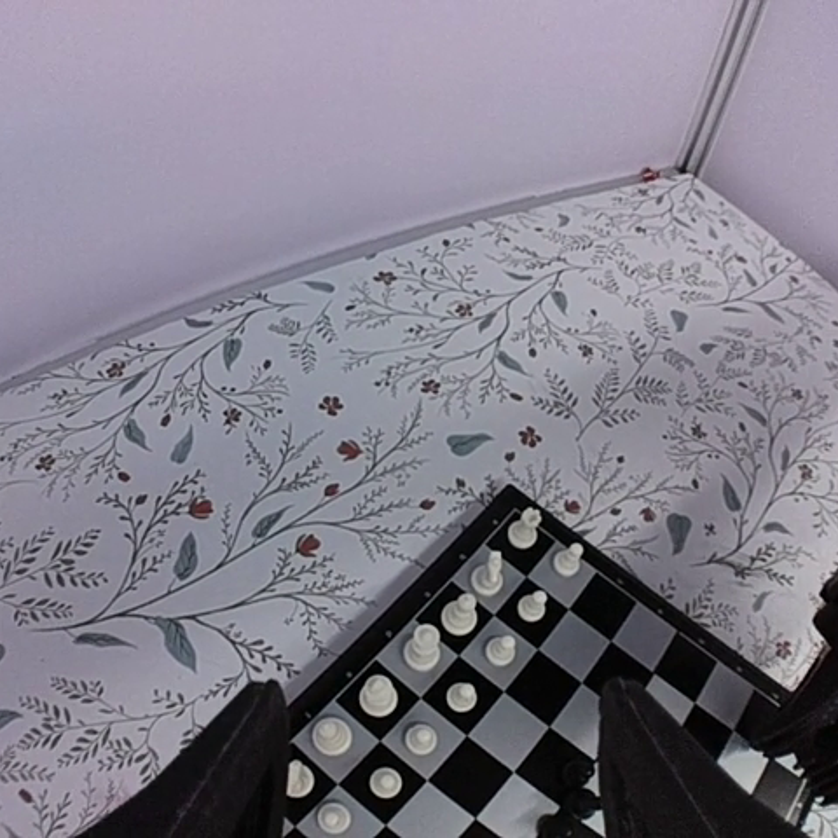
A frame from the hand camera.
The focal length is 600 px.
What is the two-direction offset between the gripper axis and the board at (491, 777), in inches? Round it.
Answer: Right: 1 in and down: 8 in.
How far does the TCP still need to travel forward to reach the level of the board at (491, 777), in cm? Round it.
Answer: ~10 cm.
